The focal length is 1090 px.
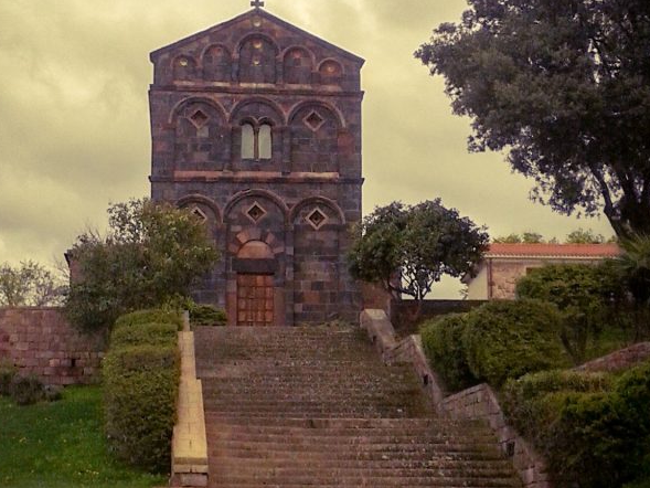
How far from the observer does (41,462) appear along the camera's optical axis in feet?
58.5

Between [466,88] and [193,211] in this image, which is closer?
[466,88]

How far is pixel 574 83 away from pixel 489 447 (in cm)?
1210

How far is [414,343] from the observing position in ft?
76.2

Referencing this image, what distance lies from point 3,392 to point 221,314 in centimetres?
678

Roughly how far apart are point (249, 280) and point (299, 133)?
18.3 ft

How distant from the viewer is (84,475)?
16.6m

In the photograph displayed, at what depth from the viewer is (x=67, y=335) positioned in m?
29.6

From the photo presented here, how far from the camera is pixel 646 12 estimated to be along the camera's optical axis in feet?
88.6

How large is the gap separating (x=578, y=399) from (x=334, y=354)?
11.6 metres

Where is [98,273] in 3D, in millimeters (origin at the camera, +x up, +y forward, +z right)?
(-750, 27668, -5796)

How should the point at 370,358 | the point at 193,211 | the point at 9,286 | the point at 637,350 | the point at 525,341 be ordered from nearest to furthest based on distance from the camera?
the point at 525,341, the point at 637,350, the point at 370,358, the point at 193,211, the point at 9,286

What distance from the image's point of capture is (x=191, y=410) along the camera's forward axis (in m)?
17.8

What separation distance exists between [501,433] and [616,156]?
12092 mm

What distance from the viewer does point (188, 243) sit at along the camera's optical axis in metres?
29.2

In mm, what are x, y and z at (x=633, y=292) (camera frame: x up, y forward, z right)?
(-1094, 25081, 7042)

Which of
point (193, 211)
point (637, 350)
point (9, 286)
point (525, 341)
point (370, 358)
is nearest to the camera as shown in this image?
point (525, 341)

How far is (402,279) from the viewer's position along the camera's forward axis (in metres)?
31.9

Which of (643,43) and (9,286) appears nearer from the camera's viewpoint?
(643,43)

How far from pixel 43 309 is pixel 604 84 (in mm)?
16031

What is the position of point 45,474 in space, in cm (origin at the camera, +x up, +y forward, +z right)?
(-363, 1702, -441)

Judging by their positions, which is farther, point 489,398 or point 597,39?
point 597,39

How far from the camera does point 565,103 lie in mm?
26545
